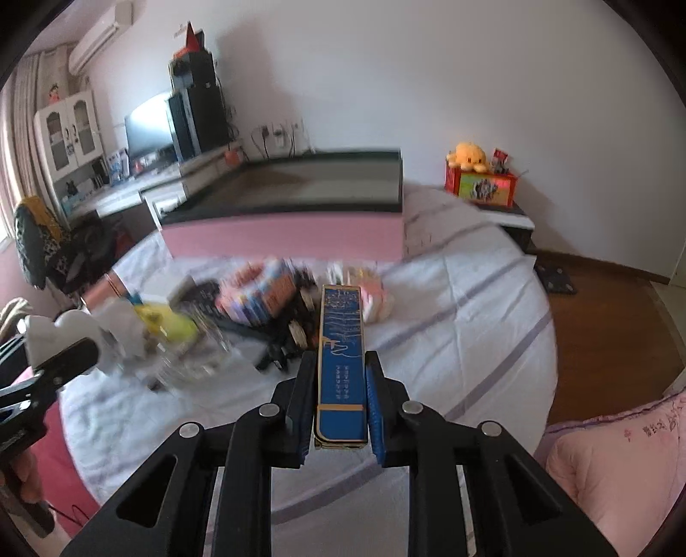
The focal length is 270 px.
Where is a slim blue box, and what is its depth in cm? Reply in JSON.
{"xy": [341, 403], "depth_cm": 8.9}
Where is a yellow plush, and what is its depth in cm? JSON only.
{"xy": [467, 155], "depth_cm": 92.0}
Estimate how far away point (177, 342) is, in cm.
17.7
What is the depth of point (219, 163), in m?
1.076
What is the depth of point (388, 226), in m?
0.210
